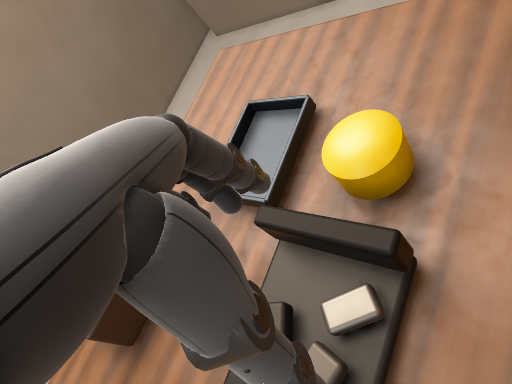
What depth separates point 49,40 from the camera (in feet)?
6.470

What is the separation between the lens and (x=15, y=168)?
81mm

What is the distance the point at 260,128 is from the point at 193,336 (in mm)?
488

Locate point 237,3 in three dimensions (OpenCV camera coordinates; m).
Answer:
(-0.122, -1.247, 2.276)

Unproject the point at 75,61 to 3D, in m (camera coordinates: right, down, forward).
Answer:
(-1.093, -0.790, 2.084)

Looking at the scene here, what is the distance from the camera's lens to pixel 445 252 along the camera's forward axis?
0.325 meters

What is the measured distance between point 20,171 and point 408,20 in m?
0.548

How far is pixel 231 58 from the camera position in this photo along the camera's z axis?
73.6 cm

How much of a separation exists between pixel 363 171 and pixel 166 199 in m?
0.296

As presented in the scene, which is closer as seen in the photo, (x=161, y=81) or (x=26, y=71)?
(x=26, y=71)

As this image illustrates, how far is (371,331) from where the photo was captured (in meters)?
0.314

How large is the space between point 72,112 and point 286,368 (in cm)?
234.8

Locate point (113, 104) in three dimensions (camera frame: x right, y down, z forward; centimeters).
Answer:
(-94.4, -58.0, 228.0)

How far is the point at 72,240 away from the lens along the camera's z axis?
64 millimetres

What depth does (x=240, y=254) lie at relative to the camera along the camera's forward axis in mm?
470

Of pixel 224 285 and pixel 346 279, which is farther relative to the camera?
pixel 346 279

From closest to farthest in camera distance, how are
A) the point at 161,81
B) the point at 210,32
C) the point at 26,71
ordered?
1. the point at 26,71
2. the point at 161,81
3. the point at 210,32

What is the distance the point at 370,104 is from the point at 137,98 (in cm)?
223.8

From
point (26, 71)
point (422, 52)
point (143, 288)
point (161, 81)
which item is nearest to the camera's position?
point (143, 288)

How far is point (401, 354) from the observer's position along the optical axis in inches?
12.12

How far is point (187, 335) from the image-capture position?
0.312ft

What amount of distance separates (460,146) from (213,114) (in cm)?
44.5

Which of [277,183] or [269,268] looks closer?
[269,268]
